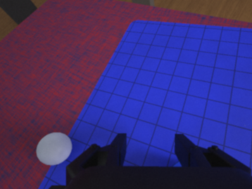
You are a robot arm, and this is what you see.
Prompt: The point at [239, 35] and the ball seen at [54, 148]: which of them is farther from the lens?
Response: the point at [239, 35]

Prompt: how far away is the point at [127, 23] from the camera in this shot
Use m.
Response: approx. 0.324 m

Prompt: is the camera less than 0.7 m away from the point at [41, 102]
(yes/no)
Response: yes

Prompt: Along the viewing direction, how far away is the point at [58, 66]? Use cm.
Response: approx. 31.4 cm

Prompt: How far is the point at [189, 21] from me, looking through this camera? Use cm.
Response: approx. 28.1 cm

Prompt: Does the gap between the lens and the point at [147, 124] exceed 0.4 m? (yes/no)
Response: no

